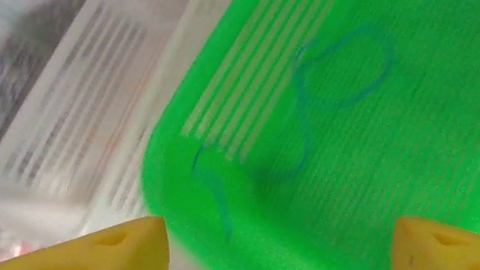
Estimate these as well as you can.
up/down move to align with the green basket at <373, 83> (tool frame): 9.8 centimetres down.
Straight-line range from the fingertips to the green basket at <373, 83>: 29.5 centimetres.
